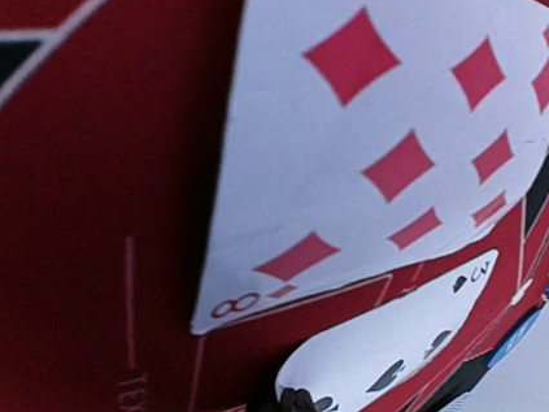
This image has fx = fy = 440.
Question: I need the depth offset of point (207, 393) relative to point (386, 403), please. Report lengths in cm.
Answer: -8.0

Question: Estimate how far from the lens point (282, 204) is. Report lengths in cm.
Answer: 5.7

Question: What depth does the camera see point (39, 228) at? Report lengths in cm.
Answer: 4.5

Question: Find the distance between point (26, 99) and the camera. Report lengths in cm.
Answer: 3.6

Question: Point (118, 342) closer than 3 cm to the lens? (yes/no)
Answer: No

